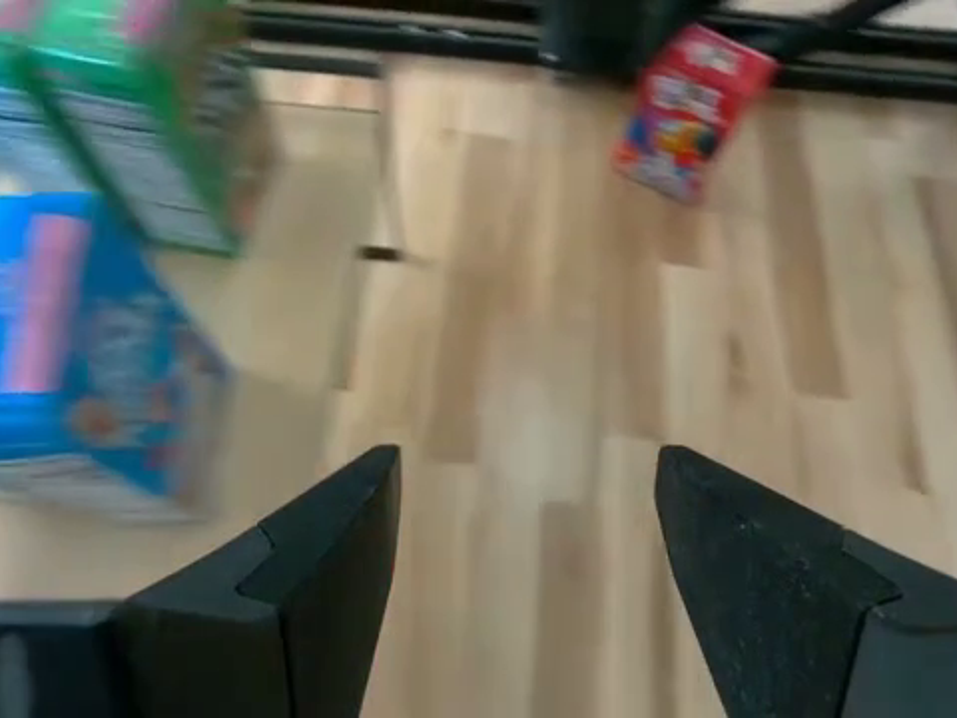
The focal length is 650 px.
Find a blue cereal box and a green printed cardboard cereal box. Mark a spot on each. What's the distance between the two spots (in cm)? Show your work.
Blue cereal box: at (56, 391), depth ≈ 16.7 cm
Green printed cardboard cereal box: at (144, 62), depth ≈ 22.1 cm
Gap across the image ≈ 11.1 cm
Depth gap = 22.1 - 16.7 = 5.4 cm
Distance = sqrt(gap across the image^2 + depth gap^2) = sqrt(11.1^2 + 5.4^2) = 12.3 cm
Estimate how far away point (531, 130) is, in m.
0.558
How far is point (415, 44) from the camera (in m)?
0.586
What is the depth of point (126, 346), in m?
0.204
